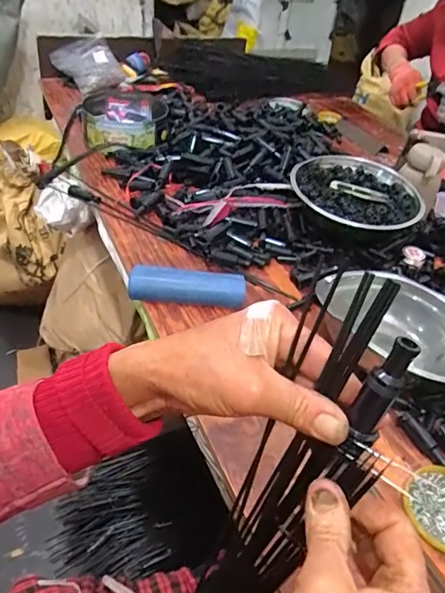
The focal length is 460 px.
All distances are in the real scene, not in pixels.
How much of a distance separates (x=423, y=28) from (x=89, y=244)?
1.21m

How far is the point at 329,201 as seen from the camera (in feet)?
2.58

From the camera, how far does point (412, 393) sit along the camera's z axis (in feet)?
1.83

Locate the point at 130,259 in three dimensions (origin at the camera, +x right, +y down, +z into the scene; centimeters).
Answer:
(-14.6, -5.9, 72.4)

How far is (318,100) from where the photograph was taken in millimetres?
1529

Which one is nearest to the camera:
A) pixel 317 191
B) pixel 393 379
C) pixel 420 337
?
pixel 393 379

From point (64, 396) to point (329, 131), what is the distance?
1.15 m

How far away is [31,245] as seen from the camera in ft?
3.91

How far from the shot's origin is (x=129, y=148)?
3.210ft

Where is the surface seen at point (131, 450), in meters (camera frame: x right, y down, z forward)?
(-0.231, 0.391, 1.162)

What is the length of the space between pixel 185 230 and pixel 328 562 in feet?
1.99

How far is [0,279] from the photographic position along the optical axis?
57.95 inches

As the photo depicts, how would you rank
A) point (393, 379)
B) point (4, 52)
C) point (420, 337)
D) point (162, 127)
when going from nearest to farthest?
point (393, 379) → point (420, 337) → point (162, 127) → point (4, 52)

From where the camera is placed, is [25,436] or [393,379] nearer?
[393,379]

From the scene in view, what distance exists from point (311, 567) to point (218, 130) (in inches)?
35.84

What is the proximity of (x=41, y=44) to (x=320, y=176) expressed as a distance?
0.91 metres

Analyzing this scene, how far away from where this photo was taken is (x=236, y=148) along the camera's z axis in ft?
3.05

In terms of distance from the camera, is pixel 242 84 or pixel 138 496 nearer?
pixel 138 496

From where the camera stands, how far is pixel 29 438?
28.6cm

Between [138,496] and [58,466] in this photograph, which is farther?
[138,496]

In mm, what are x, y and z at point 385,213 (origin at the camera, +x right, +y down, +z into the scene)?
(280, -142, 787)

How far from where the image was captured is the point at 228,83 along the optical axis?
4.693 ft

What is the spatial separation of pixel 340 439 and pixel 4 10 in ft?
8.20
